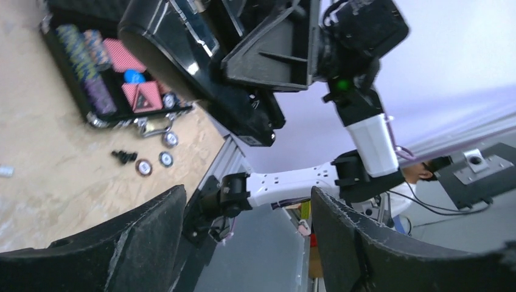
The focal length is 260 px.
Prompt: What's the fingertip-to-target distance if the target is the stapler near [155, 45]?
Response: About 9.1 centimeters from the stapler near [155, 45].

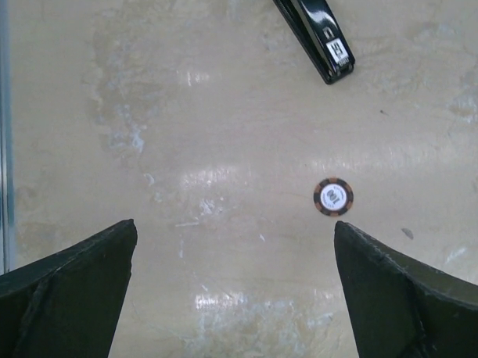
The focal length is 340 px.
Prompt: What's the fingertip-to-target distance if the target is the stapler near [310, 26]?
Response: About 23.5 centimeters from the stapler near [310, 26].

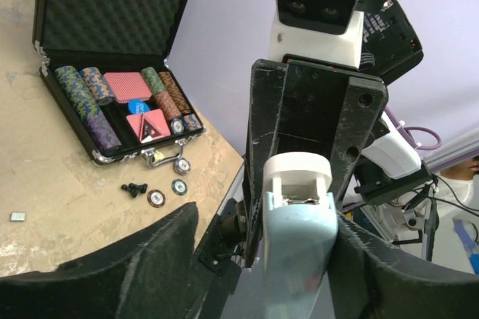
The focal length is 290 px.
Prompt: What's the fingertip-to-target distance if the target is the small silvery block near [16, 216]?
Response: About 43.9 centimeters from the small silvery block near [16, 216].

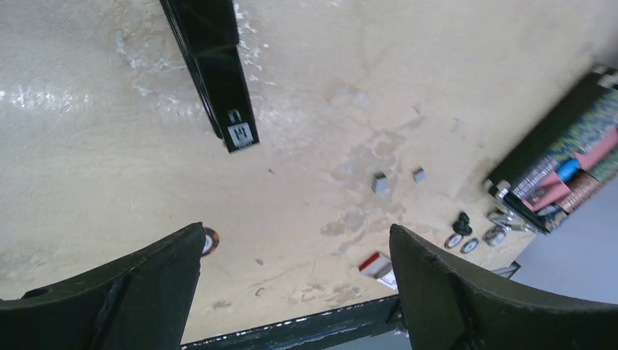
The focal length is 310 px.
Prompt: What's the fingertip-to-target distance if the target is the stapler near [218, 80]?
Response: About 9.4 centimeters from the stapler near [218, 80].

